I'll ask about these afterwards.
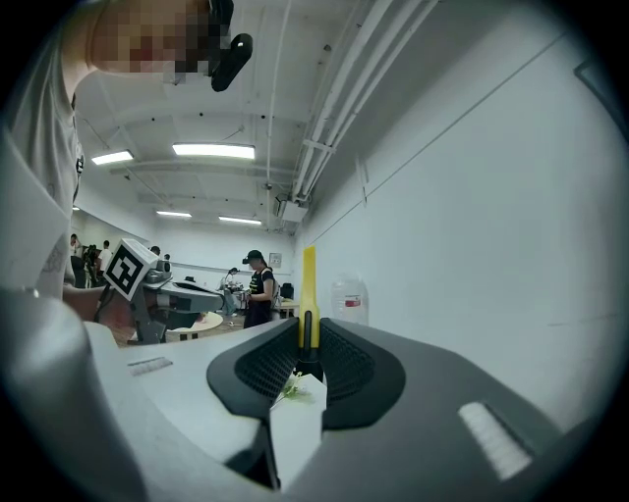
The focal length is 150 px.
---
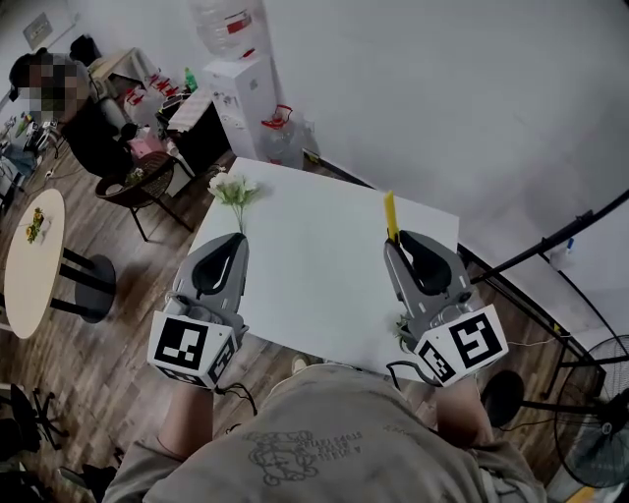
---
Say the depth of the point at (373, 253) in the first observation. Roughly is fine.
1.3 metres
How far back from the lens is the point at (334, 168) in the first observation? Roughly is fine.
2.3 metres
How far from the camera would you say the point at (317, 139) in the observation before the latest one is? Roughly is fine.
1.4 metres
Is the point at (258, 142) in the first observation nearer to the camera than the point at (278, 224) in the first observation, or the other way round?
the point at (258, 142) in the first observation
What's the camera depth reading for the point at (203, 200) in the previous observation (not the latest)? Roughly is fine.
3.6 metres
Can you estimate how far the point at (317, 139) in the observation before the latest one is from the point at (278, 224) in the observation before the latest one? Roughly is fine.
3.7 metres
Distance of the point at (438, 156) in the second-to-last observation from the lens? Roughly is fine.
0.7 metres
